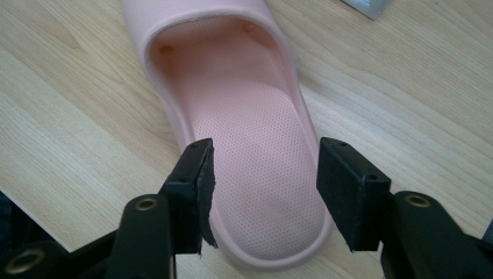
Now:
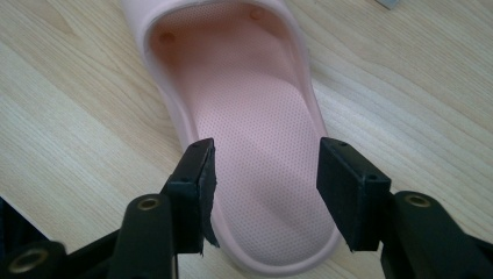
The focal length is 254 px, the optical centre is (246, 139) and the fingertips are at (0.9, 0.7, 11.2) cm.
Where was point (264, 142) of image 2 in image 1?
[257, 144]
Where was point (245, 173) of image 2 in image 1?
[242, 175]
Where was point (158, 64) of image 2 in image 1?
[158, 74]
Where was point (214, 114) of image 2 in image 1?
[210, 119]
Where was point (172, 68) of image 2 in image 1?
[171, 78]
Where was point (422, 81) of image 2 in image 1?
[406, 86]
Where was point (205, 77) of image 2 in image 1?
[201, 85]
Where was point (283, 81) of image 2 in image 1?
[273, 88]
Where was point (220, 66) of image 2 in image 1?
[215, 75]
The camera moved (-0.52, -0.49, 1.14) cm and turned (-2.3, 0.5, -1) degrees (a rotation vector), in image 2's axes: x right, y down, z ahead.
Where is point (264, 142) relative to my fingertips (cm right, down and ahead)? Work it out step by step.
Same point in image 1: (257, 144)
Lens distortion: small
With the camera's turn undone = (257, 144) rotated by (2.3, -0.5, 1) degrees = (255, 134)
Disparity in x = 255 − 264 = -9 px, too small to triangulate
Estimated depth ≈ 15.1 cm
Right of the camera = (x − centre x) × depth / focal length = (264 − 246) × 15.1 / 254 = 1.1 cm
Down from the camera = (y − centre y) × depth / focal length = (142 − 139) × 15.1 / 254 = 0.2 cm
From the fingertips = (right, down, depth) − fingertips = (1.1, 0.2, 15.1) − (0.9, 0.7, 11.2) = (0.2, -0.5, 3.9) cm
Between the fingers? no
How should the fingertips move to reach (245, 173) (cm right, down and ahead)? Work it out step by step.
Same point in image 1: (242, 175)
Lens distortion: small
With the camera's turn undone = (242, 175) rotated by (2.3, -0.5, 1) degrees = (239, 165)
Disparity in y = 165 − 173 = -8 px, too small to triangulate
Estimated depth ≈ 14.8 cm
Right of the camera = (x − centre x) × depth / focal length = (245 − 246) × 14.8 / 254 = -0.1 cm
Down from the camera = (y − centre y) × depth / focal length = (173 − 139) × 14.8 / 254 = 2.0 cm
From the fingertips = (right, down, depth) − fingertips = (-0.1, 2.0, 14.8) − (0.9, 0.7, 11.2) = (-1.0, 1.3, 3.6) cm
Between the fingers? no
